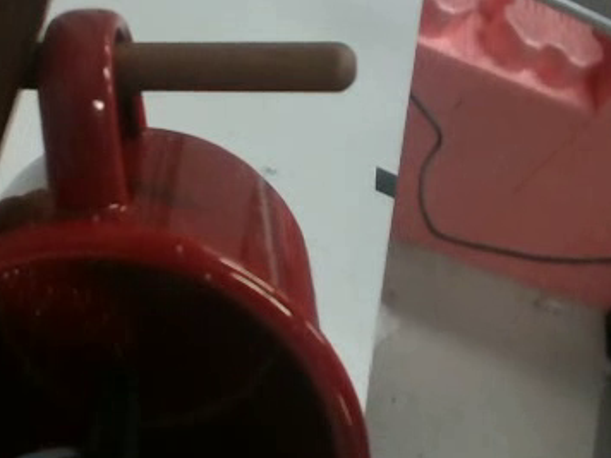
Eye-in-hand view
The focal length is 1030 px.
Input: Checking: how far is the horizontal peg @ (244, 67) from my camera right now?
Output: around 18.9 cm
